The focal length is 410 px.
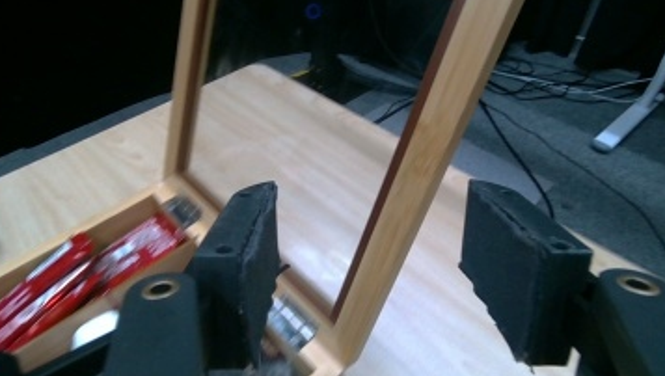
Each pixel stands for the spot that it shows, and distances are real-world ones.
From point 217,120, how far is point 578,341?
27.8cm

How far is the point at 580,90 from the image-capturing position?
5.696ft

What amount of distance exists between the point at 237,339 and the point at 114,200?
43.1 centimetres

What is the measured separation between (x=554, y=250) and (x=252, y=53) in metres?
0.24

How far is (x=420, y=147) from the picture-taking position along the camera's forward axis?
18.5cm

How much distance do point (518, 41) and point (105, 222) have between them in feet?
7.15

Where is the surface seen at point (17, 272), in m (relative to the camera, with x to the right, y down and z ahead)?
(-0.229, 0.062, 0.296)

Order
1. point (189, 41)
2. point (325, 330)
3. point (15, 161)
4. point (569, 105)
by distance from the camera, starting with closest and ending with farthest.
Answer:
1. point (325, 330)
2. point (189, 41)
3. point (15, 161)
4. point (569, 105)

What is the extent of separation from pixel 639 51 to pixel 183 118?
2.11 m

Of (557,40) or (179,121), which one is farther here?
(557,40)

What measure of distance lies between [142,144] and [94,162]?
0.191ft

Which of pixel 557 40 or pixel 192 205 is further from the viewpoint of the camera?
pixel 557 40

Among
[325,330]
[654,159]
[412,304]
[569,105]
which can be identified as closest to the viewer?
[325,330]

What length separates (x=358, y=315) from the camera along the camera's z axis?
0.750ft

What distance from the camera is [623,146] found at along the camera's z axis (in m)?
1.48

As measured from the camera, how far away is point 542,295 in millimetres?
71

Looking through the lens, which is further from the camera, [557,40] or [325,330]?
[557,40]

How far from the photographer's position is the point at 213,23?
28.1 cm

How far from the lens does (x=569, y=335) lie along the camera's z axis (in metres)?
0.07

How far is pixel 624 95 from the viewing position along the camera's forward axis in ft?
5.59

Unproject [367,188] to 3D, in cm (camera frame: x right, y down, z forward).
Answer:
(2.0, 0.0, 22.5)

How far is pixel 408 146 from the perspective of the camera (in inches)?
7.41

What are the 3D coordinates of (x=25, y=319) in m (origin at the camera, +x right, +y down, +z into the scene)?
(-0.209, 0.089, 0.277)
